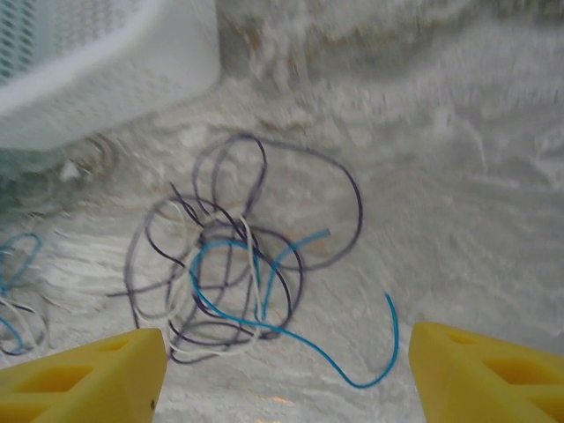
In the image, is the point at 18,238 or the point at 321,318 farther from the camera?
the point at 18,238

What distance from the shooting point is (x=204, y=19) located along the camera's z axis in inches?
8.67

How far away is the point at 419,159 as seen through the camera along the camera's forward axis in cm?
19.6

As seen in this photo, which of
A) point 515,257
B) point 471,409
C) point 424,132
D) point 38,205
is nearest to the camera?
point 471,409

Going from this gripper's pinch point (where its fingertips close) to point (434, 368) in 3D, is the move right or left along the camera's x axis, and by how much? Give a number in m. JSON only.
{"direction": "right", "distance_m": 0.035}

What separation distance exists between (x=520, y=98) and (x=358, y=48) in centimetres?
9.8

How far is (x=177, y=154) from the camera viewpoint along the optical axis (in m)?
0.26

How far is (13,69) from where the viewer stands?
30.9cm

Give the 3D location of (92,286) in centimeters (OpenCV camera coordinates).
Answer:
(-15.2, 6.0, 27.1)

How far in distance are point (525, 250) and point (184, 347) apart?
21.0 centimetres

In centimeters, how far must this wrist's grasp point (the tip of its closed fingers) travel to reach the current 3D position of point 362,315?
11.1

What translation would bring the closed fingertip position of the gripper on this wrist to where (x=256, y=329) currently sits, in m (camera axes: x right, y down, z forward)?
(-0.018, 0.038, 0.121)

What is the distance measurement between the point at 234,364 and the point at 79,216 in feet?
0.61

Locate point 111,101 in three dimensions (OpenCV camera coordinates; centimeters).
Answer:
(-11.7, -7.5, 23.2)

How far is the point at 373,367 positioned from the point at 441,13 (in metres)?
0.21

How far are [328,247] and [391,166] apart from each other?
0.197 ft

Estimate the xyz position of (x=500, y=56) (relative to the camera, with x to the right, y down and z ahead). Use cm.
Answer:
(12.1, -8.6, 18.9)

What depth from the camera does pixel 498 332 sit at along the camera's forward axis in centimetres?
16.8

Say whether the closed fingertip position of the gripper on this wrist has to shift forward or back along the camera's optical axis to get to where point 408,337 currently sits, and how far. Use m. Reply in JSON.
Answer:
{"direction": "forward", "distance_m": 0.089}

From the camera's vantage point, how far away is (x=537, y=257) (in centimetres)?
16.8

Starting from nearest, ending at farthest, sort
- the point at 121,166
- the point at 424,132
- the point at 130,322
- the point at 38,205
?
1. the point at 424,132
2. the point at 130,322
3. the point at 121,166
4. the point at 38,205

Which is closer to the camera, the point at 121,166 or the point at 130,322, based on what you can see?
the point at 130,322

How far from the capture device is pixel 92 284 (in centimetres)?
27.1

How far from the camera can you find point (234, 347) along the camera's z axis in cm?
21.8

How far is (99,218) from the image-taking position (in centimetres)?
28.1

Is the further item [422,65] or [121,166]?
[121,166]

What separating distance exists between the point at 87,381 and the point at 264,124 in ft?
0.65
